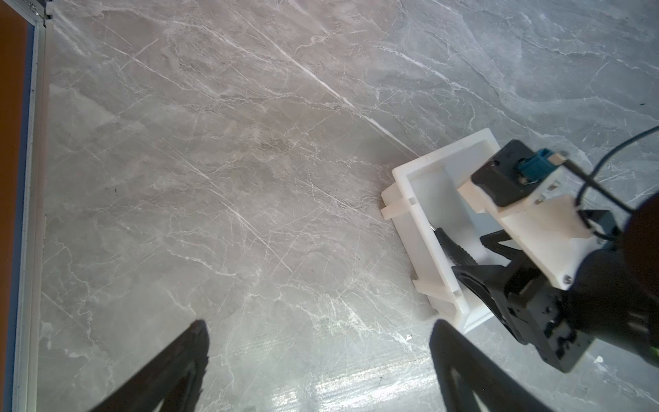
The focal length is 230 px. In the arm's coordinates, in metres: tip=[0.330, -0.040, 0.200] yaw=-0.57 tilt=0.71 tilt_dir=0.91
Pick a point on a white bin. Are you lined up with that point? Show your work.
White bin: at (433, 187)
Spot straight below the gripper: (309, 287)
Gap right in the picture ≈ 0.169 m
Gap up in the picture ≈ 0.119 m
Picture right, in the arm's axes = (cos(yaw), sin(yaw)) = (cos(-0.57), sin(-0.57)) = (0.842, -0.540)
Picture up, in the arm's axes = (-sin(yaw), cos(yaw)) = (0.540, 0.842)
Move = gap right × picture right + gap up × picture up = 0.169 × (0.842, -0.540) + 0.119 × (0.540, 0.842) = (0.207, 0.009) m
Target = tip + move = (0.330, -0.040) + (0.207, 0.009) = (0.537, -0.031) m
Length of the move = √(0.207² + 0.009²) = 0.207 m
Lined up (within 0.02 m)? 0.207 ≥ 0.02, so no
